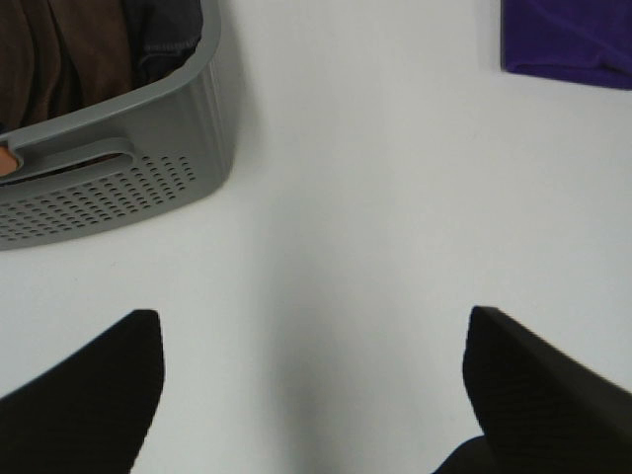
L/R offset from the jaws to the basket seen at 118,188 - left 13.7 centimetres
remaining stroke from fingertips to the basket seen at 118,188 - 23.7 centimetres
